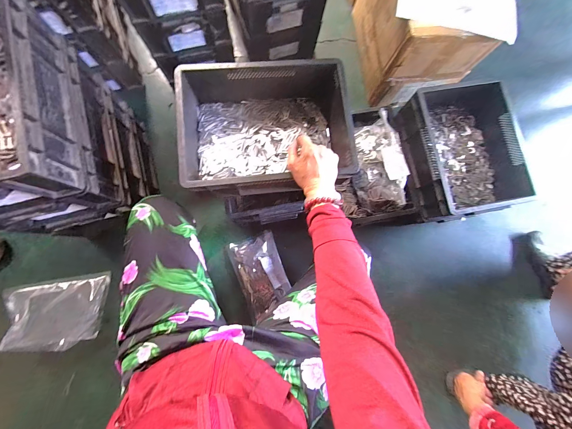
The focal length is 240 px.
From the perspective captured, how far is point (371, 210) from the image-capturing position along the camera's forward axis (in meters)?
0.726

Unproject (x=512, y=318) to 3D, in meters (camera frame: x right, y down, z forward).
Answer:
(0.790, 0.361, 0.849)

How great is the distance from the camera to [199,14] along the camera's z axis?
2.138 feet

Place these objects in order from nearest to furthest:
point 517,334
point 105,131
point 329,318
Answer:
point 329,318, point 105,131, point 517,334

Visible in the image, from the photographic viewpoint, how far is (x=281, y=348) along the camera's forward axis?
485mm

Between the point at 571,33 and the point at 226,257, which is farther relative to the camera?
the point at 571,33

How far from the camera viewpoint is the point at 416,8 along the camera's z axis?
0.586m

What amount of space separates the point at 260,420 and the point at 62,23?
90.9cm

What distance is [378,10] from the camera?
733mm

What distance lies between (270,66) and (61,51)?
0.410 m

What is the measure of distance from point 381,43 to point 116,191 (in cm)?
81.7

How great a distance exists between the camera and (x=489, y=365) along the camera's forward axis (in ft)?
2.492

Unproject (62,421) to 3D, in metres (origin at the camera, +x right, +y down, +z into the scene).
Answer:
(-0.622, 0.575, 0.678)

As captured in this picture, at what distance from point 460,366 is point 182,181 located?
0.960m

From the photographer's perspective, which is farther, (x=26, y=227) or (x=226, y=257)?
(x=226, y=257)

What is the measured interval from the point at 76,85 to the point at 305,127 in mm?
485

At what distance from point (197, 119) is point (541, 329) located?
1.239 metres

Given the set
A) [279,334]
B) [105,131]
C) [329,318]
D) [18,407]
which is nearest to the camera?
[329,318]

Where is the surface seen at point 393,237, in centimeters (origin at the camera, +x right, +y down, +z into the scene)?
(35.3, 7.6, 80.2)

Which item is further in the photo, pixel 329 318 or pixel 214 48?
pixel 214 48

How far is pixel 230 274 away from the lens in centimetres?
76.0

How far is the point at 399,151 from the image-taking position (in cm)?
66.9

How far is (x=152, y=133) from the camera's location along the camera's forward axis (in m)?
0.816
